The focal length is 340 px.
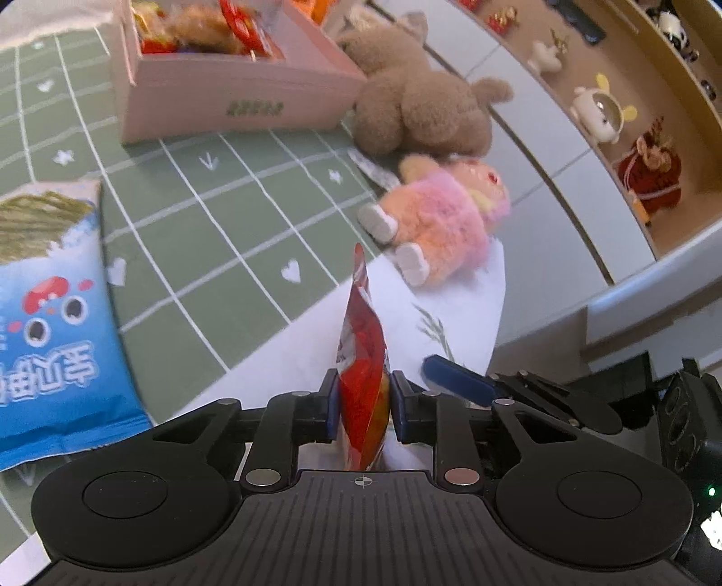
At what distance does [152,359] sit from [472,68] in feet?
3.704

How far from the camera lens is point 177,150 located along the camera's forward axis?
0.626 feet

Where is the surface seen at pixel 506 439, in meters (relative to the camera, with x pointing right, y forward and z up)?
(0.037, 0.075, -0.036)

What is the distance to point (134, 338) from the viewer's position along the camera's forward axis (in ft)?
0.448

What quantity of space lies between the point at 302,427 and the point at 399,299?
0.548 feet

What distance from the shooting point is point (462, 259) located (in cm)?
27.1

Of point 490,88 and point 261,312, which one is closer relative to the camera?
point 261,312

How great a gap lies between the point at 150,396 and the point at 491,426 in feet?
0.470

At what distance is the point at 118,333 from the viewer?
0.433ft

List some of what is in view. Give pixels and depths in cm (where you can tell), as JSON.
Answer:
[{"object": "white paper mat", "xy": [456, 311], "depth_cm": 28.3}, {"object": "green grid tablecloth", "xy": [217, 217], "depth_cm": 19.1}, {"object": "blue seaweed snack bag", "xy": [50, 311]}, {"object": "red snack packet", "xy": [363, 361], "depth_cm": 12.8}]

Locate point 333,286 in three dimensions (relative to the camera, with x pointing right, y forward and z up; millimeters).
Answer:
(-18, 222, 7)

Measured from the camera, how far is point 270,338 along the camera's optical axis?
18.1 centimetres

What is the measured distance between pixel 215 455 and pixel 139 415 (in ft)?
0.260

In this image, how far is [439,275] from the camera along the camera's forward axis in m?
0.264

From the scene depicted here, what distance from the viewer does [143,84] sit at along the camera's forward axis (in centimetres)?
13.5

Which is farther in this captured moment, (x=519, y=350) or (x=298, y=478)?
(x=519, y=350)

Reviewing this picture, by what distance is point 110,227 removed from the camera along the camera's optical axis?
0.481 ft

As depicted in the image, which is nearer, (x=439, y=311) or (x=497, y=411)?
(x=497, y=411)
